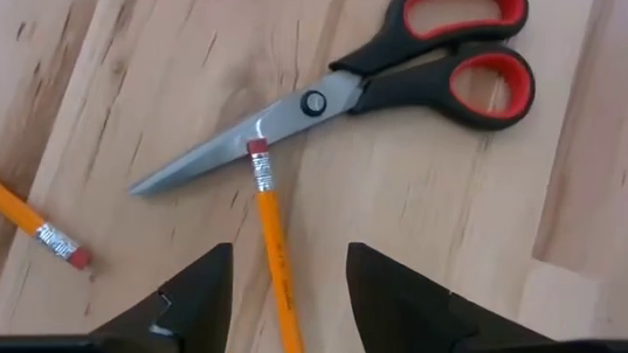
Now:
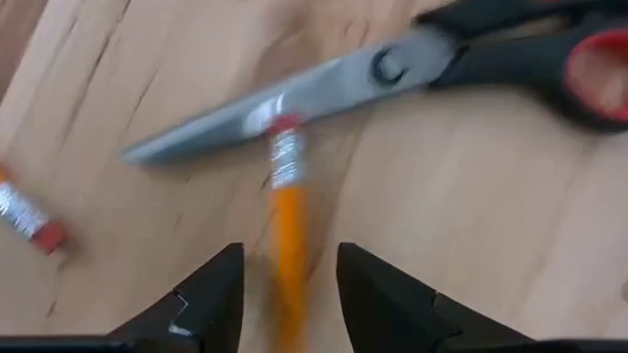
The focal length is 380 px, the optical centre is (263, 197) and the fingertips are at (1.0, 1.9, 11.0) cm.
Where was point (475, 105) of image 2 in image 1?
[386, 123]
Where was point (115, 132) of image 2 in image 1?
[120, 176]
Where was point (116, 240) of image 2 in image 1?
[129, 254]
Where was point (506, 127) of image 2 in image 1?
[414, 136]
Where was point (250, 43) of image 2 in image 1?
[212, 100]
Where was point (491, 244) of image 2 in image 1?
[417, 225]
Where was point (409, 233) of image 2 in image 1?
[351, 222]
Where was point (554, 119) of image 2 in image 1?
[451, 127]
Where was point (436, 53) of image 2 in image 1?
[349, 89]
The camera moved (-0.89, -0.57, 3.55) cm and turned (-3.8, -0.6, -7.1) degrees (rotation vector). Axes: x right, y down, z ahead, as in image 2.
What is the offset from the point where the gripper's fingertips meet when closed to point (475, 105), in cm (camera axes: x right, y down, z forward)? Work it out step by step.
Match in image 1: (386, 123)
Lens distortion: small
Corrected for the turn = (386, 123) rotated by (3.8, 0.6, 7.1) degrees = (402, 113)
Parallax in x = 402 - 475 = -73 px
Pixels from centre = 402 - 263 = 139 px
Depth = (focal length * move right - pixels from centre * move ahead) / parallax = (380 * (-0.89) - 139 * 3.55) / (-73) = (-338.2 - 493.45) / (-73) = -831.65 / (-73) = 11.4 cm
Right of the camera = (x - centre x) * depth / focal length = (475 - 263) * 11.4 / 380 = 6.4 cm
Down from the camera = (y - centre y) * depth / focal length = (105 - 197) * 11.4 / 380 = -2.8 cm
From the fingertips = (right, down, depth) - fingertips = (6.4, -2.8, 11.4) - (1.0, 1.9, 11.0) = (5.4, -4.7, 0.4) cm
Would closing now pinch that exact spot? no
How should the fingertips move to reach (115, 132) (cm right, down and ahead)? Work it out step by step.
Match in image 1: (120, 176)
Lens distortion: small
Corrected for the turn = (120, 176) rotated by (3.8, 0.6, 7.1) degrees = (129, 133)
Parallax in x = 129 - 115 = 14 px
Pixels from centre = 129 - 263 = -134 px
Depth = (focal length * move right - pixels from centre * move ahead) / parallax = (380 * (-0.89) - (-134) * 3.55) / 14 = (-338.2 - (-475.7)) / 14 = 137.5 / 14 = 9.8 cm
Right of the camera = (x - centre x) * depth / focal length = (115 - 263) * 9.8 / 380 = -3.8 cm
Down from the camera = (y - centre y) * depth / focal length = (132 - 197) * 9.8 / 380 = -1.7 cm
From the fingertips = (right, down, depth) - fingertips = (-3.8, -1.7, 9.8) - (1.0, 1.9, 11.0) = (-4.8, -3.6, -1.2) cm
Would closing now pinch that exact spot? no
